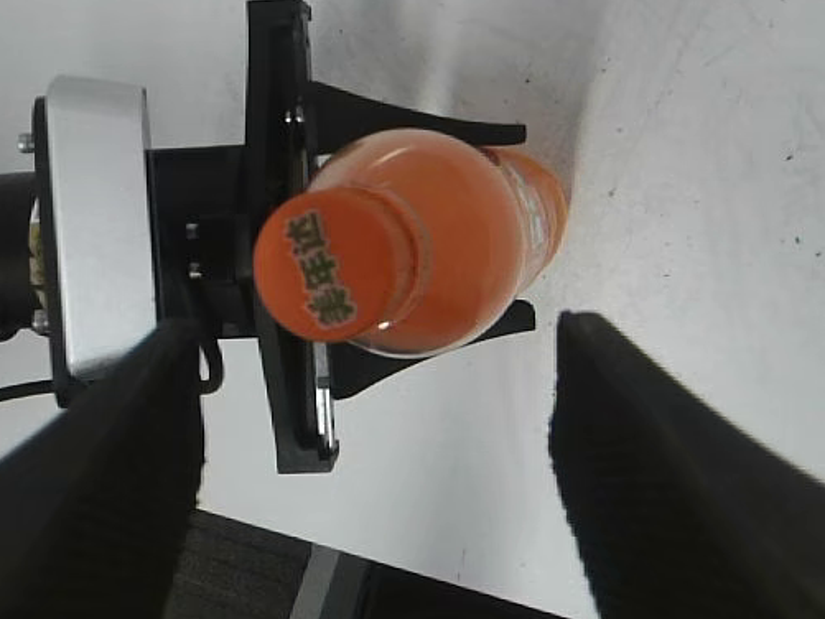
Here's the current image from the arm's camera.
Let's figure out how wide the cap is. Answer in centimetres. Spell it out.
Three centimetres

The bottle — depth, in centimetres? Spell it out.
Fifteen centimetres

